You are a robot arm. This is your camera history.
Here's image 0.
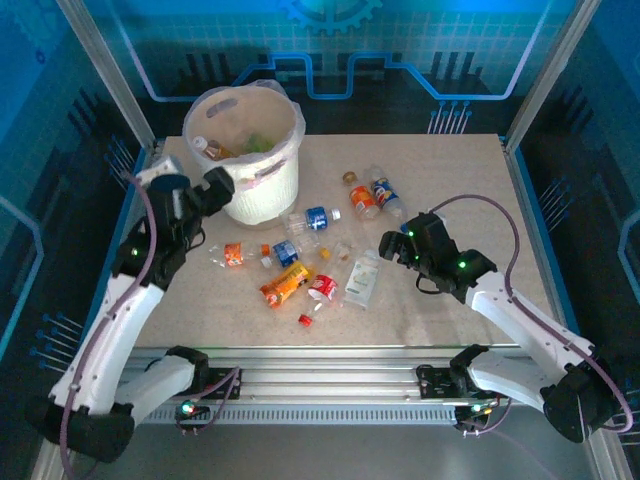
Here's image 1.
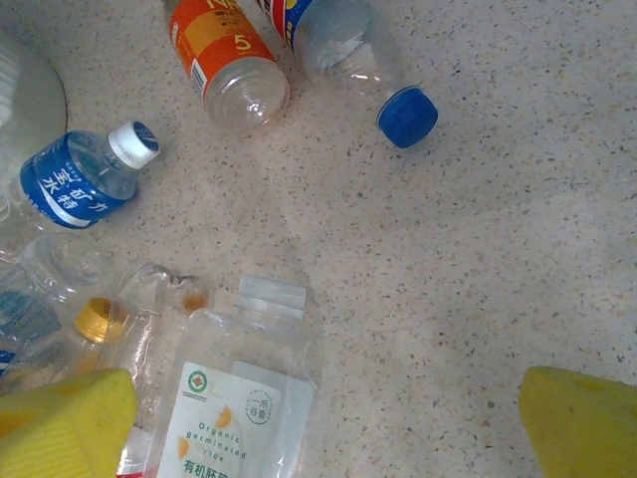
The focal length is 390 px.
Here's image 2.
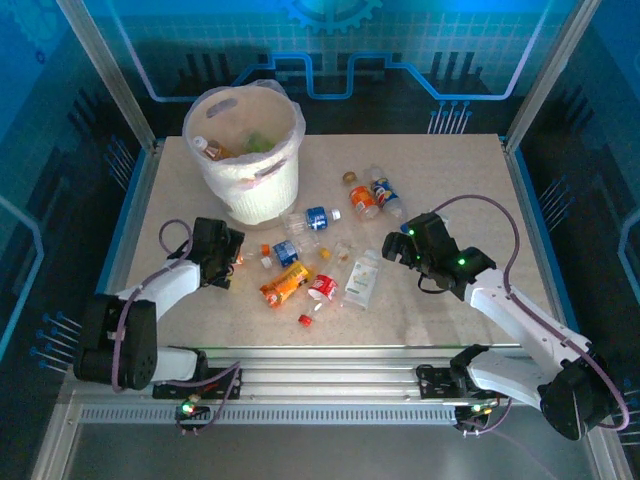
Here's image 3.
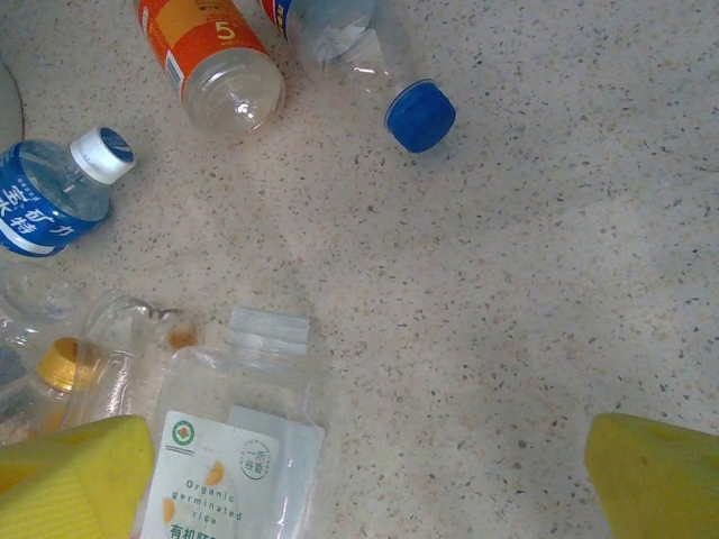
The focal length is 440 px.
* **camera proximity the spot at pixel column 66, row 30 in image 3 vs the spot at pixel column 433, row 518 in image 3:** spot at pixel column 433, row 518 in image 3
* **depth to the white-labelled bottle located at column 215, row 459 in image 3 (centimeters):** 20
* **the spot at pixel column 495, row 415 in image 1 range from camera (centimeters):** 21
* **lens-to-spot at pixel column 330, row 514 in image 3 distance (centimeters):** 23
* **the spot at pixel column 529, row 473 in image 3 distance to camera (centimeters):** 20
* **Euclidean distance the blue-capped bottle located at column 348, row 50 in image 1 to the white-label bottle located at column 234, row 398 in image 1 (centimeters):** 20
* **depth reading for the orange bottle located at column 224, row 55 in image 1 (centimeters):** 24
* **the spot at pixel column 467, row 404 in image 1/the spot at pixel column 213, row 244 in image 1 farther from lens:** spot at pixel column 213, row 244 in image 1
